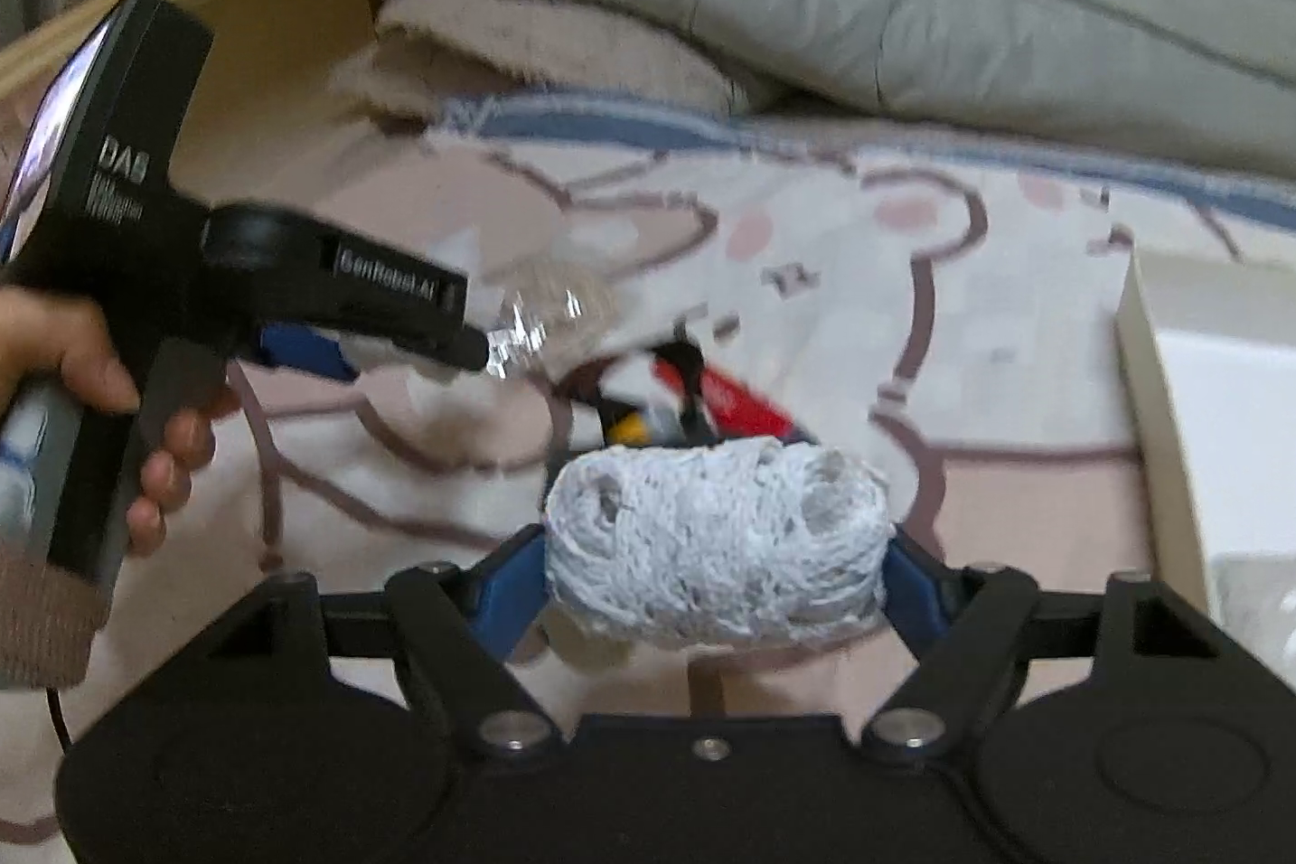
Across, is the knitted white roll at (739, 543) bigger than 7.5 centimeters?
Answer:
No.
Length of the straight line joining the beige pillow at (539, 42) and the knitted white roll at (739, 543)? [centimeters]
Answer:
Just about 63.5 centimeters.
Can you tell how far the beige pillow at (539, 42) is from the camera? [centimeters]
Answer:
That's 60.4 centimeters.
